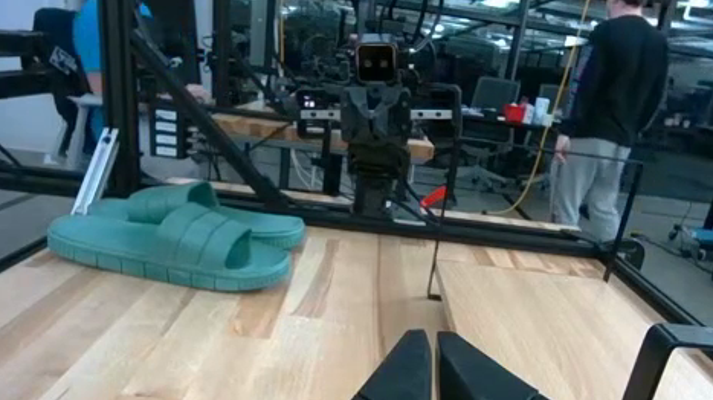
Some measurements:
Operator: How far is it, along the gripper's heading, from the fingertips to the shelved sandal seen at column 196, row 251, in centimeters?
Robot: 37.2
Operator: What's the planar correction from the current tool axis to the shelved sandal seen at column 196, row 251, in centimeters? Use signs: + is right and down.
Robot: [-21.1, 10.6]
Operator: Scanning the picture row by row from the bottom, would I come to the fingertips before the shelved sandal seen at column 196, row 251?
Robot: yes
